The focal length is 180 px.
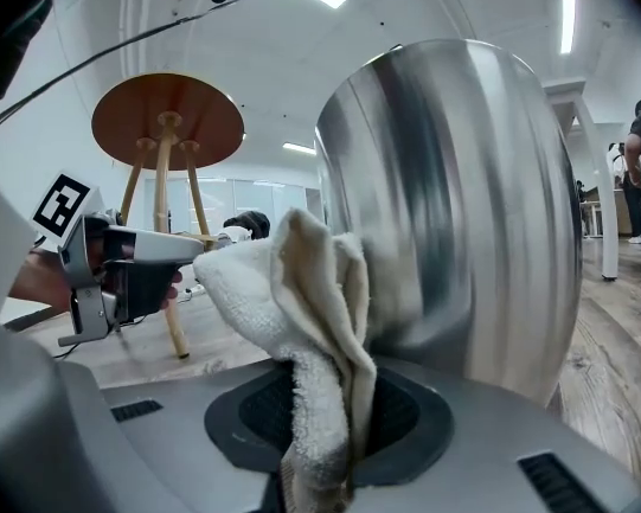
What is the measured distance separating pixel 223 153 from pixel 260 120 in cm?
417.4

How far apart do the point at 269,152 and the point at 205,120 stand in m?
4.901

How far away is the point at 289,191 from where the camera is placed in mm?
5233

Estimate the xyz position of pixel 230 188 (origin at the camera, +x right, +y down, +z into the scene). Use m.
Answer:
(-2.297, -1.731, 4.213)

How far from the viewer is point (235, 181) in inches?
167.36

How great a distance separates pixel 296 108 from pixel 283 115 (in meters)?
0.361

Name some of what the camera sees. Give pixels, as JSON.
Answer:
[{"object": "round brushed-steel trash bin", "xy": [457, 199]}, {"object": "crumpled white terry cloth", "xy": [297, 318]}]

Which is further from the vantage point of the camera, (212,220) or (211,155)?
(212,220)

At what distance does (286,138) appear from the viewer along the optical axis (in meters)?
4.389

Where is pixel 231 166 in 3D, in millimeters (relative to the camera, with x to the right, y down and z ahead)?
(-2274, -2307, 4111)

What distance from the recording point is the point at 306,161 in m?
5.301

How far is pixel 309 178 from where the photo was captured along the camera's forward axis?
217.91 inches

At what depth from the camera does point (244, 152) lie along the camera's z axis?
420.6cm

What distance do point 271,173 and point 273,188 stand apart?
0.442m

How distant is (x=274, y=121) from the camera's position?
3780 mm

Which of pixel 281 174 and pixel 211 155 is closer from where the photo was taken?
pixel 211 155

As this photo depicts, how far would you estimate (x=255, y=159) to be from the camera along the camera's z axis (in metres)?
4.429
